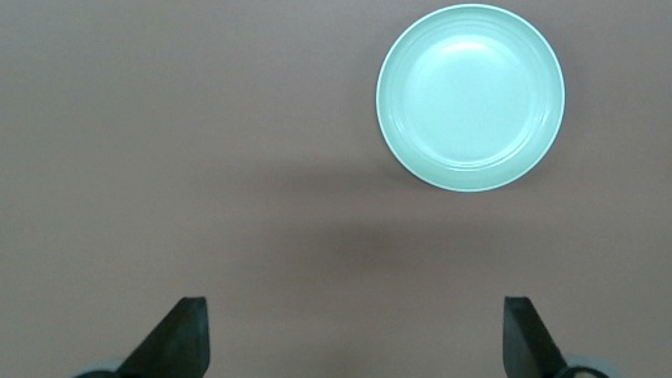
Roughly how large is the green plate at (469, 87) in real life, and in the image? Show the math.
Actual size ≈ 19.6 cm
Edge pixels: (376, 97), (564, 97)
Size in pixels = 564 - 376 = 188 px
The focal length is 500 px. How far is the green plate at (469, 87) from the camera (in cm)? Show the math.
Distance from the camera = focal length × actual size / size in pixels = 500 × 19.6 / 188 = 52.1 cm
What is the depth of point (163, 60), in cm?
54.7
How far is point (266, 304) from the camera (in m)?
0.580
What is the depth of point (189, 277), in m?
0.577
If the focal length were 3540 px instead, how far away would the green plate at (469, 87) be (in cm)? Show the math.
Distance from the camera = focal length × actual size / size in pixels = 3540 × 19.6 / 188 = 369.1 cm
